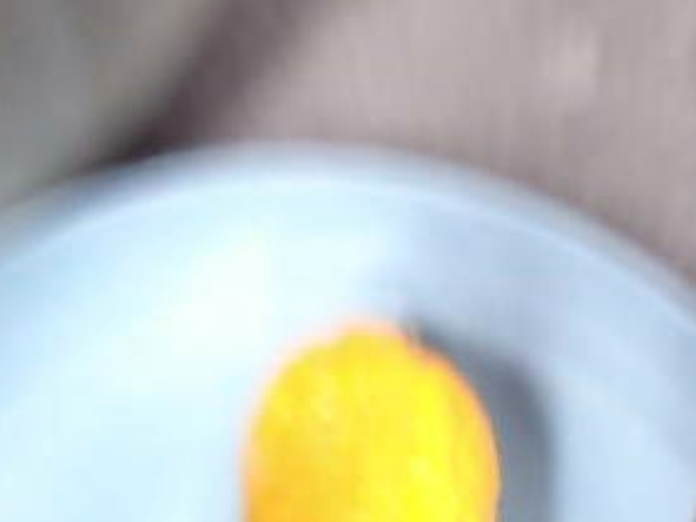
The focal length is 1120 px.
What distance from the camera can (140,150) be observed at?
0.774ft

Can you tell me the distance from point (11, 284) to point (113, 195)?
0.082 feet

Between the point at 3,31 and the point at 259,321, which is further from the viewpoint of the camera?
the point at 259,321

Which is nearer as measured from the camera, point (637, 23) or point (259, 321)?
point (259, 321)

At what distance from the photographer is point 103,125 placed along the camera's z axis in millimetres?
208

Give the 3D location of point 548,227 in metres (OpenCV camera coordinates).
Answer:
(0.034, -0.006, 0.193)

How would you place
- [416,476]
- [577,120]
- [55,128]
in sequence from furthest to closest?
[577,120], [55,128], [416,476]

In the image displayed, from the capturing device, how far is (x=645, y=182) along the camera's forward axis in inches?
8.60

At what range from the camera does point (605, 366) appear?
19.4 cm

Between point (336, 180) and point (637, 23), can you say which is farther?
point (637, 23)

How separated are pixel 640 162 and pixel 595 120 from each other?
0.01 metres

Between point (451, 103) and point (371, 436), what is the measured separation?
0.09 meters

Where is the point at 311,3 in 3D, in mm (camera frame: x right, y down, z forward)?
(-8, -55, 244)

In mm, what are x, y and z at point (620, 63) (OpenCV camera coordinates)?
(54, -39, 229)

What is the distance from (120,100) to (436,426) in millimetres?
87

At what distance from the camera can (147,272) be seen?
20.8cm

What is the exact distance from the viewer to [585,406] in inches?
7.69

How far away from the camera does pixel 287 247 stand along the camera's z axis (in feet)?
0.68

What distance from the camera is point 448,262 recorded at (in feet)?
0.66

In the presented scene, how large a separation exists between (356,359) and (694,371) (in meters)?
0.06

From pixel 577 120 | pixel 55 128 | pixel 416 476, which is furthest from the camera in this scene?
pixel 577 120

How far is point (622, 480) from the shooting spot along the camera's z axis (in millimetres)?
192

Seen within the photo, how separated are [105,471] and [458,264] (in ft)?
0.25
